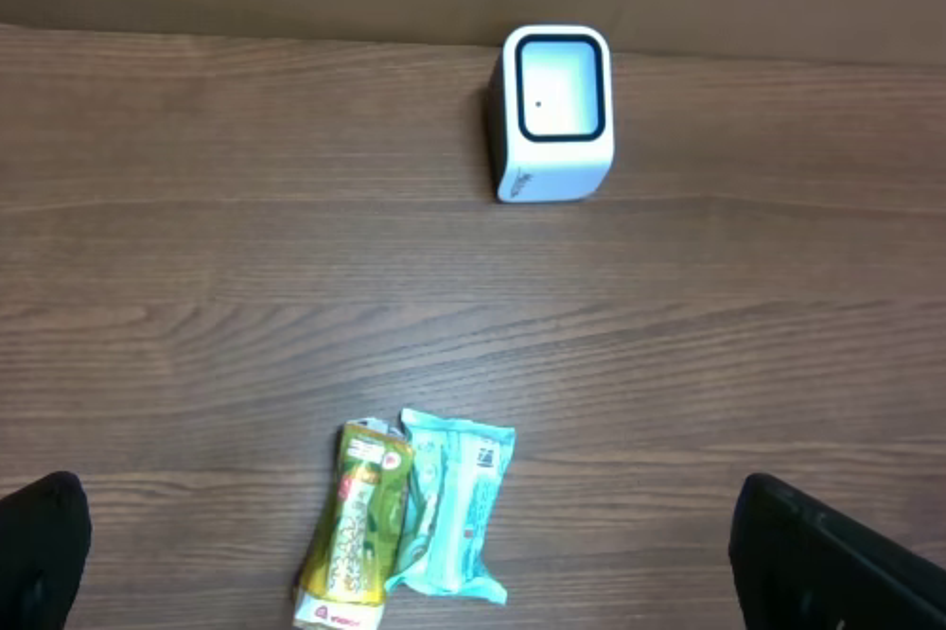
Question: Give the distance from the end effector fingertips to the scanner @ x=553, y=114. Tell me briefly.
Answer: The scanner @ x=553, y=114 sits 441 millimetres from the gripper's fingertips.

